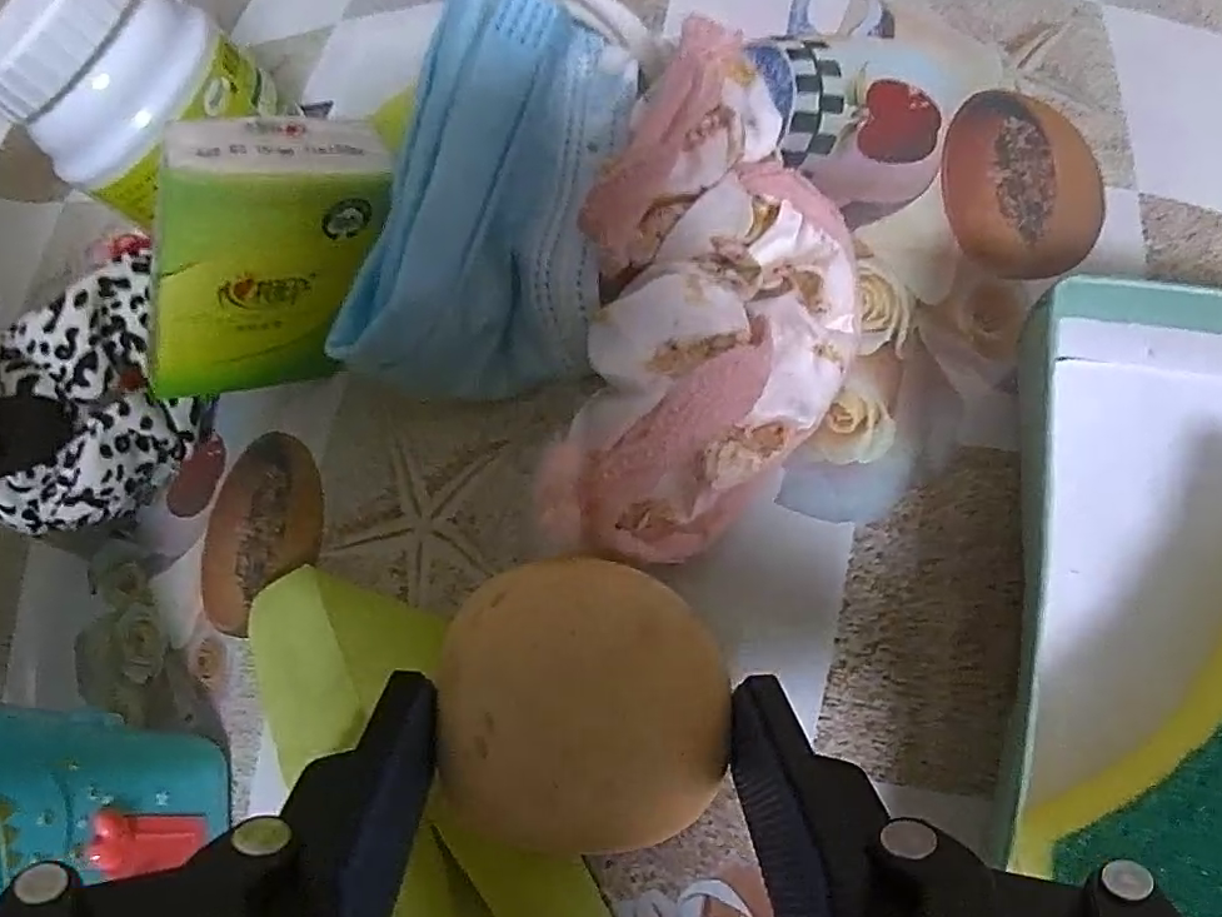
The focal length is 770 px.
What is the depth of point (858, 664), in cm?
13.5
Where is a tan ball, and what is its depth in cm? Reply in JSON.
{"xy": [584, 682], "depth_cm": 11.1}
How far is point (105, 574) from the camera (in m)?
0.202
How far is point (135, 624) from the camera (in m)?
0.194
